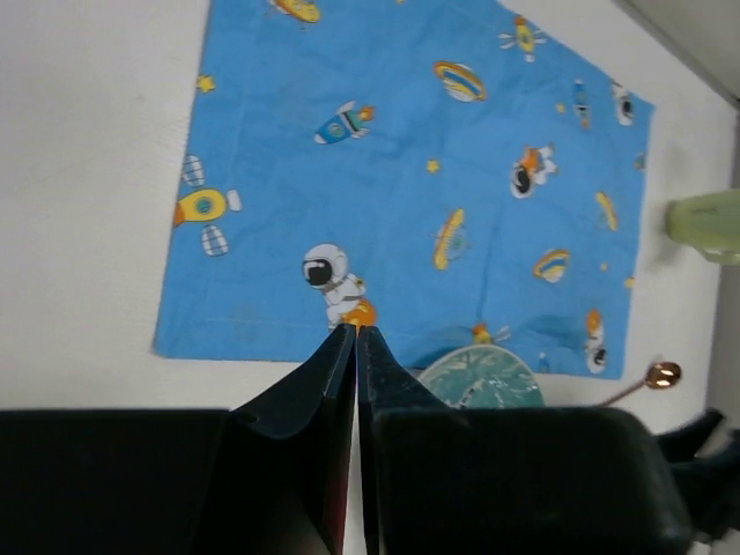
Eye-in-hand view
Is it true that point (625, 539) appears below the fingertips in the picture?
Yes.

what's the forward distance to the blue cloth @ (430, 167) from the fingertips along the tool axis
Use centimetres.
24.5 cm.

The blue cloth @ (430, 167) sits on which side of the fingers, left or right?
Right.

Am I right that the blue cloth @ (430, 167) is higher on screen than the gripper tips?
Yes.

